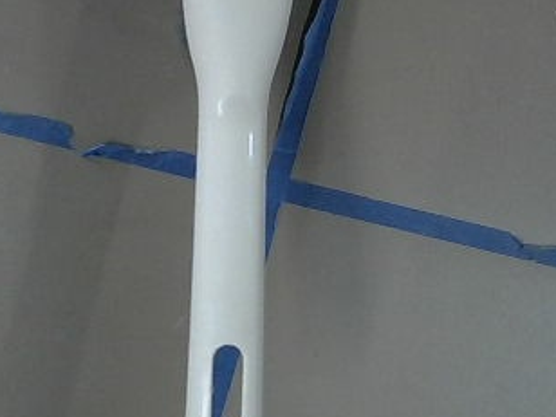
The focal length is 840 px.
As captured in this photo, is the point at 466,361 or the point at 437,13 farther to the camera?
the point at 466,361

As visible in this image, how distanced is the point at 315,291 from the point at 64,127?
0.402 feet

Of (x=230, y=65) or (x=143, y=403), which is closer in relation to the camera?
(x=230, y=65)

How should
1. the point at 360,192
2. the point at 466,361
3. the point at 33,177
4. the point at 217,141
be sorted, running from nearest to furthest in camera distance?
1. the point at 217,141
2. the point at 33,177
3. the point at 360,192
4. the point at 466,361

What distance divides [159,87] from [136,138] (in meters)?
0.022

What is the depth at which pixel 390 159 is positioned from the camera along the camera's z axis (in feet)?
1.134

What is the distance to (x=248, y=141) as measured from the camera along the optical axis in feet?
0.887

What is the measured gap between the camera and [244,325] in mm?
265

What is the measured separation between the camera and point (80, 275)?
334mm

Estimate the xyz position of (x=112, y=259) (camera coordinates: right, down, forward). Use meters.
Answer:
(-0.067, 0.021, 0.335)

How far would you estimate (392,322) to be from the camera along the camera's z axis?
0.360m

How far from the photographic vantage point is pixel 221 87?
273 millimetres

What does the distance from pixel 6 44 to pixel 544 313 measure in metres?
0.249

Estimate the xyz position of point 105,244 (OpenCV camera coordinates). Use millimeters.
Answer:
(-70, 15, 334)

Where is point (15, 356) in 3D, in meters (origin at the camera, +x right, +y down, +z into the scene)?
(-0.108, 0.061, 0.337)

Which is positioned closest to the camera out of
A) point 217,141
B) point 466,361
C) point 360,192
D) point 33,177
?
point 217,141

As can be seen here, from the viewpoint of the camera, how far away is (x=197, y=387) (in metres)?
0.259

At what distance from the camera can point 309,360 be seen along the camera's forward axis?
357mm

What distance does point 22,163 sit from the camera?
1.057 ft

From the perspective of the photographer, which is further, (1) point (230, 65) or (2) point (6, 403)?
(2) point (6, 403)

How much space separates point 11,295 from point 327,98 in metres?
0.150

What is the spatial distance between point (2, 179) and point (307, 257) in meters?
0.127

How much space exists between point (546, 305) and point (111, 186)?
0.627 ft
